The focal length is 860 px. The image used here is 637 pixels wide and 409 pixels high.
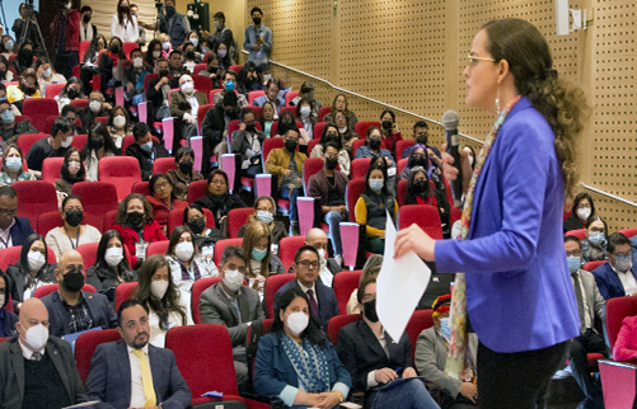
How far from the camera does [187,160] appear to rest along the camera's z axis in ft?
26.3

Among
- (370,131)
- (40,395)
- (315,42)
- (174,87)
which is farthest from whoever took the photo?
(315,42)

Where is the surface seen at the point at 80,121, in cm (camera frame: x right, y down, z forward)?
(-256, -90, 916)

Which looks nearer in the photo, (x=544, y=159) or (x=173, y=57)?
(x=544, y=159)

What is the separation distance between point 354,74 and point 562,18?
4.28m

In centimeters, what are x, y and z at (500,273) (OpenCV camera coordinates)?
(33, 13, 157)

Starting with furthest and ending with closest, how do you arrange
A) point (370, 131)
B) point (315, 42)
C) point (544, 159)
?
point (315, 42) > point (370, 131) > point (544, 159)

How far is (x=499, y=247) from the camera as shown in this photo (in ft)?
4.88

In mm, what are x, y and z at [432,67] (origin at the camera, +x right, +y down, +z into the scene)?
(1514, -1811, 11479)

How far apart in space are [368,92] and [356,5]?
1.36m

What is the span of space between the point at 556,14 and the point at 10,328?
693 cm

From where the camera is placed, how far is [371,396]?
4268mm

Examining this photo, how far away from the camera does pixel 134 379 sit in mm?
3952

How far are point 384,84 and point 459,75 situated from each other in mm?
1594

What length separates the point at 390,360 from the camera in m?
4.43

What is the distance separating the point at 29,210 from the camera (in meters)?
6.52

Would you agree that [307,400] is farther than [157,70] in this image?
No

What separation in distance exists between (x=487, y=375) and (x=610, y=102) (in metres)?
7.90

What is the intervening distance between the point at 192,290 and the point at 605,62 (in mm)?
5696

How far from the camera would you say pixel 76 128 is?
8838mm

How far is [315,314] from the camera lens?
502 cm

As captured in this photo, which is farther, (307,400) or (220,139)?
(220,139)

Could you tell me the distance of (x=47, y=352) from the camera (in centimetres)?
385
